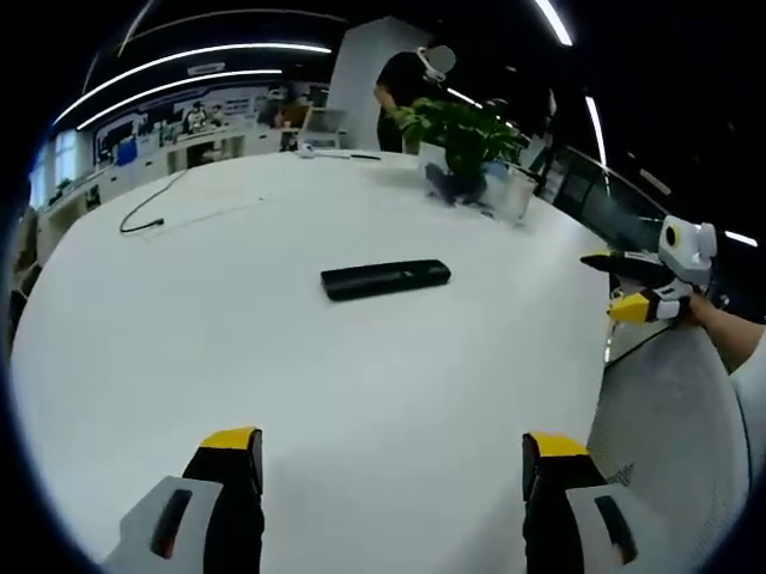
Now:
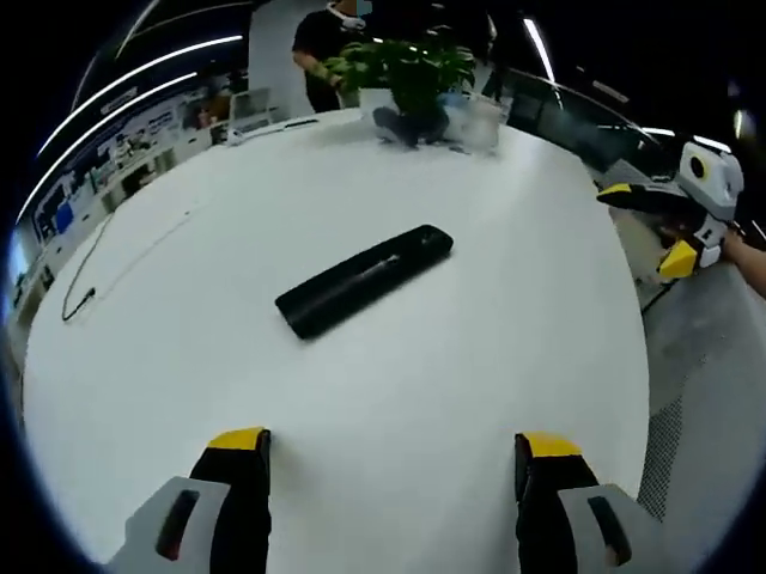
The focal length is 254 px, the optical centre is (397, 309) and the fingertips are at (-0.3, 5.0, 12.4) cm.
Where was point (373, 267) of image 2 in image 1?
[392, 275]
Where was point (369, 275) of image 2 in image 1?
[387, 277]
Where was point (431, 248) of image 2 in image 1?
[434, 275]
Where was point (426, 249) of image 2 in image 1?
[430, 275]
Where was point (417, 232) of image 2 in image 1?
[428, 262]
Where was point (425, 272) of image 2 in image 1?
[426, 288]
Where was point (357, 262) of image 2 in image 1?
[382, 268]
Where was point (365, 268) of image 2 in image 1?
[386, 272]
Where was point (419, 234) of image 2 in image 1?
[429, 264]
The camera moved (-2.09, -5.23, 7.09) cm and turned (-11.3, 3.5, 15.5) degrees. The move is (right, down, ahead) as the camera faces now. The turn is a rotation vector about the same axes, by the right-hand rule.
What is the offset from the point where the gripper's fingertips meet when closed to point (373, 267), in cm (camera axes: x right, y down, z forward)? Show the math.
Match in image 1: (392, 275)
Lens distortion: small
With the camera's turn undone = (392, 275) rotated by (11.3, -3.5, -15.5) degrees = (360, 227)
Parallax in y = 227 - 267 = -40 px
Pixels from centre = 227 - 309 = -82 px
Depth = (focal length × move down - pixels from centre × move ahead) / parallax = (254 × (-5.23) - (-82) × 7.09) / (-40) = (-1328.42 - (-581.38)) / (-40) = -747.04 / (-40) = 18.7 cm
Right of the camera = (x - centre x) × depth / focal length = (373 - 397) × 18.7 / 254 = -1.8 cm
Down from the camera = (y - centre y) × depth / focal length = (267 - 309) × 18.7 / 254 = -3.1 cm
Offset = (right, down, depth) - fingertips = (-1.8, -3.1, 18.7) - (-0.3, 5.0, 12.4) = (-1.5, -8.1, 6.3) cm
Would closing now pinch that exact spot? no
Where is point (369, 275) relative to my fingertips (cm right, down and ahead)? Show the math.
Match in image 1: (387, 277)
Lens distortion: small
With the camera's turn undone = (387, 277) rotated by (11.3, -3.5, -15.5) degrees = (355, 231)
Parallax in y = 231 - 275 = -44 px
Pixels from centre = 231 - 309 = -78 px
Depth = (focal length × move down - pixels from centre × move ahead) / parallax = (254 × (-5.23) - (-78) × 7.09) / (-44) = (-1328.42 - (-553.02)) / (-44) = -775.4 / (-44) = 17.6 cm
Right of the camera = (x - centre x) × depth / focal length = (369 - 397) × 17.6 / 254 = -1.9 cm
Down from the camera = (y - centre y) × depth / focal length = (275 - 309) × 17.6 / 254 = -2.4 cm
Offset = (right, down, depth) - fingertips = (-1.9, -2.4, 17.6) - (-0.3, 5.0, 12.4) = (-1.6, -7.4, 5.2) cm
Would closing now pinch that exact spot? no
